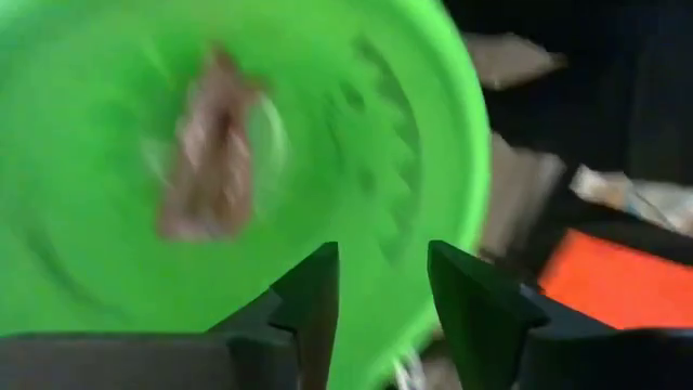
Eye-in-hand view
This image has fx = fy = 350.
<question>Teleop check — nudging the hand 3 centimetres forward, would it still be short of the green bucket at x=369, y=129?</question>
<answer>Yes</answer>
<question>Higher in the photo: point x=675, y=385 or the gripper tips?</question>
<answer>The gripper tips</answer>
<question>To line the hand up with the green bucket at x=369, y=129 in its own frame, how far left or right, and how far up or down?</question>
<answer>Left by 0.1 centimetres, then up by 2.9 centimetres</answer>
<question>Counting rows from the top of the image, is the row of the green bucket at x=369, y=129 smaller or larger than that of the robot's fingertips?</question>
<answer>Smaller</answer>
